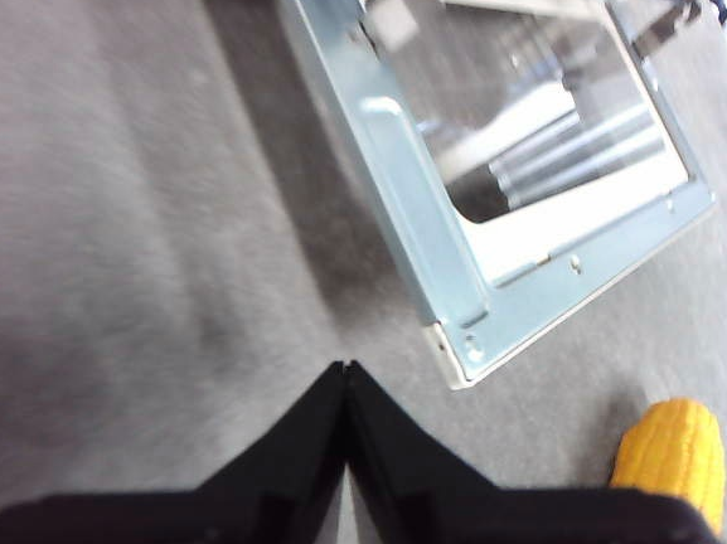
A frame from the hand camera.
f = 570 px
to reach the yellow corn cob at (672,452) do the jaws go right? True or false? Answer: True.
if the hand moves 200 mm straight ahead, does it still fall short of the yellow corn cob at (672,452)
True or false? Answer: False.
